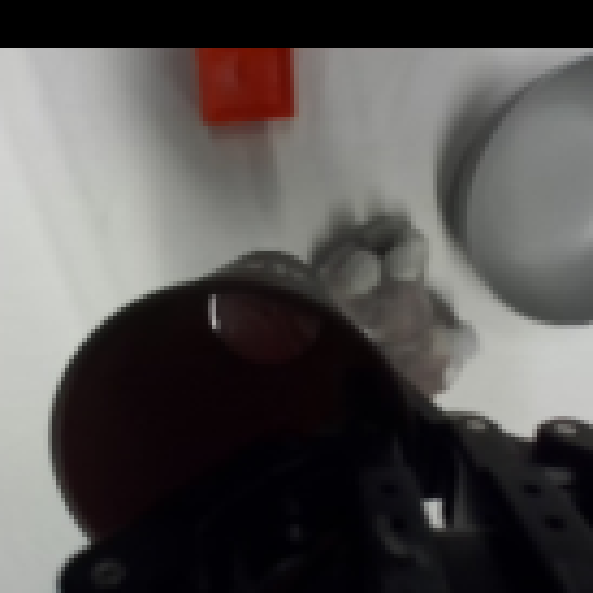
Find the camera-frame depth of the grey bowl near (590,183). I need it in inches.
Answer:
16
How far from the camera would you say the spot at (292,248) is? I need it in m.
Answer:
0.40
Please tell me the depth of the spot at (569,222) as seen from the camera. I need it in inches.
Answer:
16
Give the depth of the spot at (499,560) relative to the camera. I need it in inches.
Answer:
3
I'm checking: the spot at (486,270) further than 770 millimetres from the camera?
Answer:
no
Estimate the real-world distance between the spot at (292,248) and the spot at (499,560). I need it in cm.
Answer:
32
